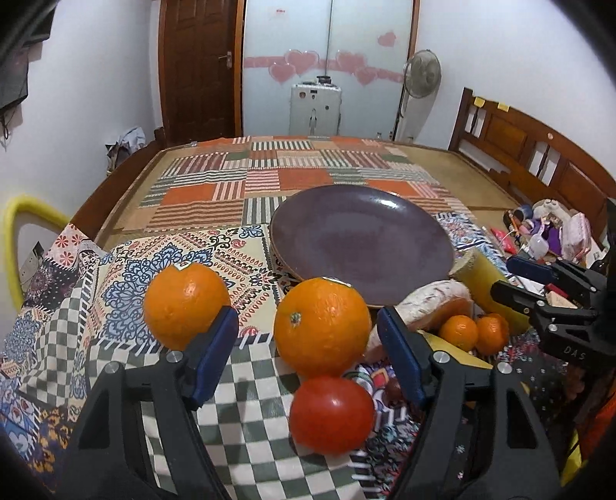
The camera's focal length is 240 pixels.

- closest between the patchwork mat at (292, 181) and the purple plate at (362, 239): The purple plate
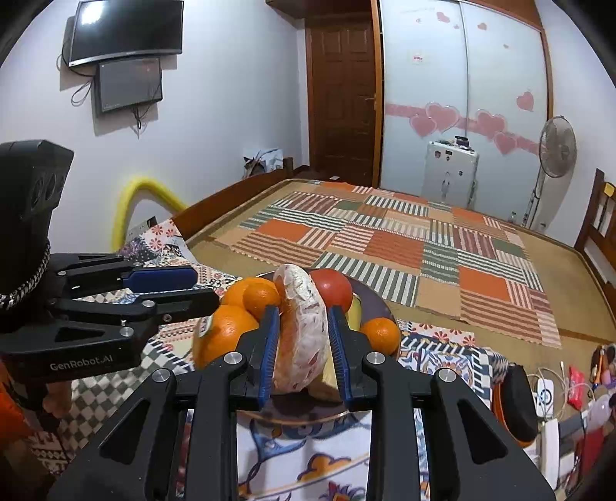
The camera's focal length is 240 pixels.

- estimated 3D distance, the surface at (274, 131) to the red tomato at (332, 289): 2.359 metres
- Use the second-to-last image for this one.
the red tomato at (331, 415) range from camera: 0.093 metres
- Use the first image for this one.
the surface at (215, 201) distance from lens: 0.658 metres
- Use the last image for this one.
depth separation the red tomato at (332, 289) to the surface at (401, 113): 1.358 metres
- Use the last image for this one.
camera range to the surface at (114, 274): 0.133 metres
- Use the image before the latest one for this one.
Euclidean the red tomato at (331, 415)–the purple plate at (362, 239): 0.196 metres
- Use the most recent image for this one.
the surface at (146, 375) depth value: 0.193 metres
